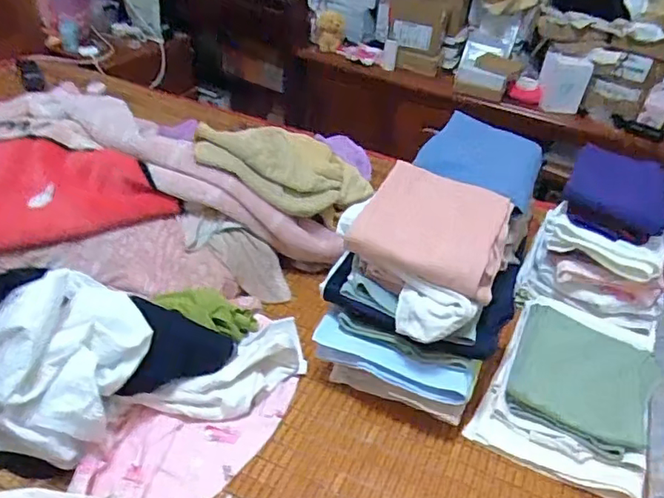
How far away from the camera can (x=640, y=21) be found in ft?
5.580

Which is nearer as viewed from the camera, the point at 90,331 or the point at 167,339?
the point at 90,331

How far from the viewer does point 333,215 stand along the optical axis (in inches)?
45.90

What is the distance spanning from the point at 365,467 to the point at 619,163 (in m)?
0.774

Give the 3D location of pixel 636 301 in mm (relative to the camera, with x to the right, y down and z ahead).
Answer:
(573, 99, 1010)

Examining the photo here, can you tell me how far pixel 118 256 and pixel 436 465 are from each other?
65.9 cm

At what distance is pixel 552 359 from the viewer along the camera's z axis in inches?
34.44

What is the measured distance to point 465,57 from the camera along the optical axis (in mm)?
1957

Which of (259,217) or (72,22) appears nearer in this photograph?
(259,217)

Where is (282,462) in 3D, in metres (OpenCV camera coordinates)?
(-0.072, 0.313, 0.811)

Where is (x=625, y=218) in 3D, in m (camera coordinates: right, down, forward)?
(0.555, -0.057, 1.019)

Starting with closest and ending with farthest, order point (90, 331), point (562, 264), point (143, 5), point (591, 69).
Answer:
point (90, 331)
point (562, 264)
point (591, 69)
point (143, 5)

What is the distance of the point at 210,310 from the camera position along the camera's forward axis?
93.3cm

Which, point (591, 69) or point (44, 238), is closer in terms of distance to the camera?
point (44, 238)

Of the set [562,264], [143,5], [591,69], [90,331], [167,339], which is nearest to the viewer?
[90,331]

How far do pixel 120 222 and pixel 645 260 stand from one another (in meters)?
0.967

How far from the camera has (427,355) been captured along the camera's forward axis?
82.6 centimetres

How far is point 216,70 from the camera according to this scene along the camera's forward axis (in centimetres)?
234.2

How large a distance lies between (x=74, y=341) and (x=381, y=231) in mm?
443

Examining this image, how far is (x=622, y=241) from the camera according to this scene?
3.263 feet

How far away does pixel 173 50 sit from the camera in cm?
228.8

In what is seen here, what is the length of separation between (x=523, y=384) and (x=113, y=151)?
0.845 metres

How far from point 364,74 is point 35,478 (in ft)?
5.356
